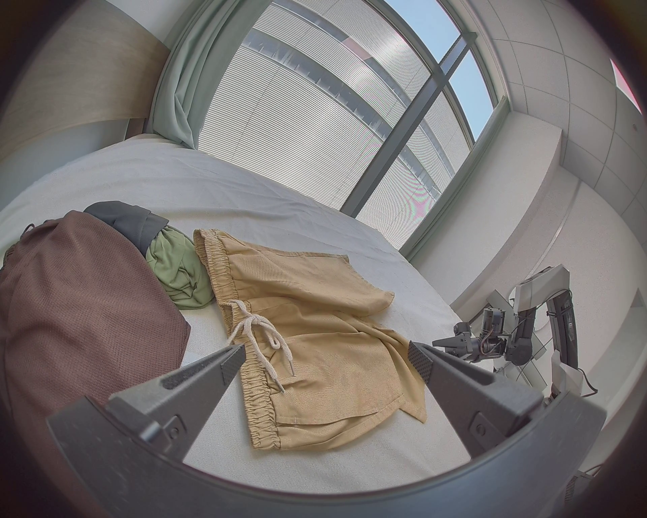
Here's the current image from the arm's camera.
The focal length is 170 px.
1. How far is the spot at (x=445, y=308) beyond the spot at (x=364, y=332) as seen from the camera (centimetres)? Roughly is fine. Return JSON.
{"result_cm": 55}
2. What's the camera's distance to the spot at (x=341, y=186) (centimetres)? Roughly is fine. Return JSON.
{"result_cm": 141}
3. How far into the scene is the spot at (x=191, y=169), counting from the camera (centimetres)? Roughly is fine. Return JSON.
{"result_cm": 52}
